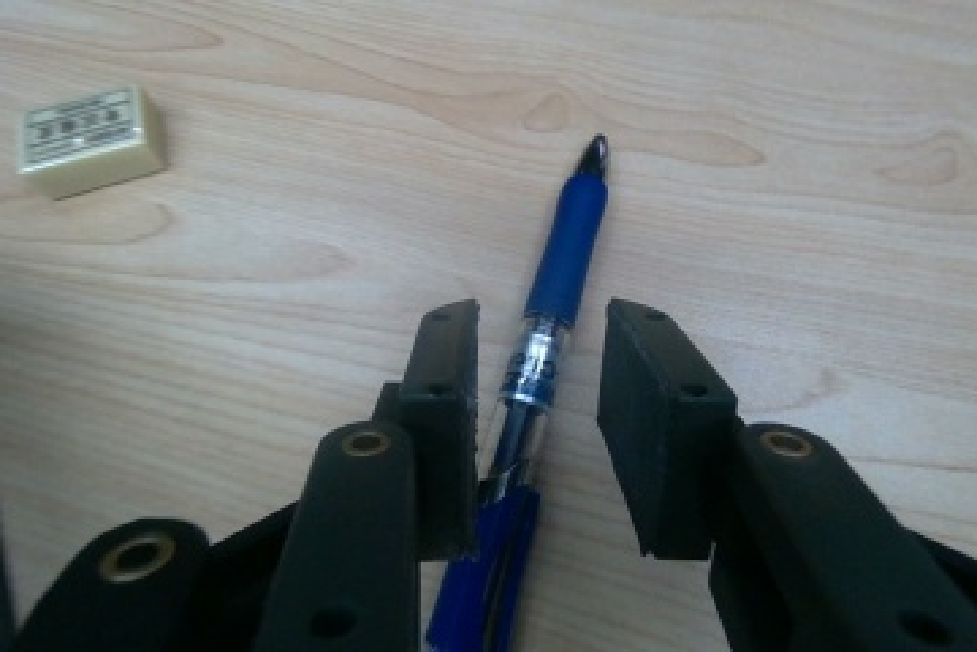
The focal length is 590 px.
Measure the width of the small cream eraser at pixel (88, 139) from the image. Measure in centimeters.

Roughly 2.4 cm.

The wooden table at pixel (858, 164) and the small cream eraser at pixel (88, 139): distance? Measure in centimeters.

Roughly 20.0 cm.

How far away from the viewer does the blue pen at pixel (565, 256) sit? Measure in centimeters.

Roughly 13.6 cm.

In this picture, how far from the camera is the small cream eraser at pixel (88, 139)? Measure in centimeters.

Roughly 15.2 cm.

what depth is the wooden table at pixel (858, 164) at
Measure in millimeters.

Roughly 153 mm.

